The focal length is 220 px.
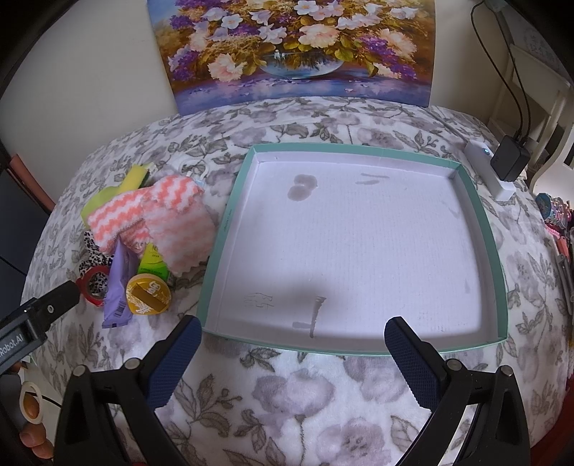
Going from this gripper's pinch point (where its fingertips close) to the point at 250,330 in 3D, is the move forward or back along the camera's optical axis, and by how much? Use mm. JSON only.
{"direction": "forward", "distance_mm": 60}

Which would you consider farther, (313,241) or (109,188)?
(109,188)

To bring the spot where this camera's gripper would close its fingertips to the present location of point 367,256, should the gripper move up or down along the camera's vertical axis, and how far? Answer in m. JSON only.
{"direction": "up", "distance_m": 0.033}

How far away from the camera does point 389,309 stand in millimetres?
181

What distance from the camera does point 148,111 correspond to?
17.84 inches

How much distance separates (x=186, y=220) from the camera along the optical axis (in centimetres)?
21.9

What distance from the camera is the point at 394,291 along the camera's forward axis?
188 mm

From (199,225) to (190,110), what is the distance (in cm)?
40.2

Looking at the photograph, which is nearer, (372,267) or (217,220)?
(372,267)

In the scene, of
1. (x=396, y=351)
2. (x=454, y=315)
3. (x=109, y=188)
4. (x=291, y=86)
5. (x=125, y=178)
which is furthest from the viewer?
(x=291, y=86)

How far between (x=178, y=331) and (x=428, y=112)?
1.788 feet

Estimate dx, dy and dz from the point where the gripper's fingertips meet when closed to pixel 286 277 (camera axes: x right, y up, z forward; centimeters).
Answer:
(-0.5, 1.3, 7.9)

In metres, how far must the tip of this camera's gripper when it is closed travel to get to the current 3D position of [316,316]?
0.07

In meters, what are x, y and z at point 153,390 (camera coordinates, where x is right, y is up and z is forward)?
(-0.049, -0.050, 0.056)

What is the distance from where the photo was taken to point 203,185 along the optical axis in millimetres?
286

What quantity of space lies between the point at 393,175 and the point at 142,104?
688 millimetres

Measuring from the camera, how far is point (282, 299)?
0.20 meters

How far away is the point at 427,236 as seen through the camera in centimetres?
20.8

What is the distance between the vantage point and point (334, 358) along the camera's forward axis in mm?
171

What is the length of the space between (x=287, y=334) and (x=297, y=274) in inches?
2.24

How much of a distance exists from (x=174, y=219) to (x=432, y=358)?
24.5 cm

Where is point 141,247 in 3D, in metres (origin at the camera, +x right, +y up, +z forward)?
(-0.191, 0.006, 0.235)

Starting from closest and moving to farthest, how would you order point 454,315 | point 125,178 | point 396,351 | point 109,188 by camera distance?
1. point 396,351
2. point 454,315
3. point 125,178
4. point 109,188

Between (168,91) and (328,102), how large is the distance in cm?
43.8

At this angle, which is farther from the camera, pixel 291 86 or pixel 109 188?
pixel 291 86

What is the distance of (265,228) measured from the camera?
0.24 metres

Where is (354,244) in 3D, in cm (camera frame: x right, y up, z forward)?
(6.4, 0.8, 21.4)
